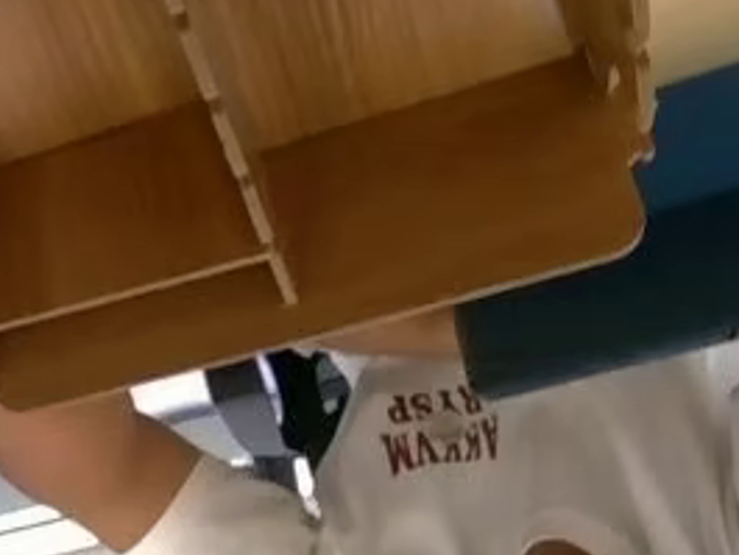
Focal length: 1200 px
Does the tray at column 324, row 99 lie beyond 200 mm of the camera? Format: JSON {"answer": true}
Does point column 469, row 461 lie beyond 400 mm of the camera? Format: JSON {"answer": true}
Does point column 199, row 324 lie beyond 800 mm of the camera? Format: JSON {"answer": false}
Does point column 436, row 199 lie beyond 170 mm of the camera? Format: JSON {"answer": true}
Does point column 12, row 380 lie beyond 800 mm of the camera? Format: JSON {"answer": false}
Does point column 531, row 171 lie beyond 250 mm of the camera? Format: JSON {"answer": true}
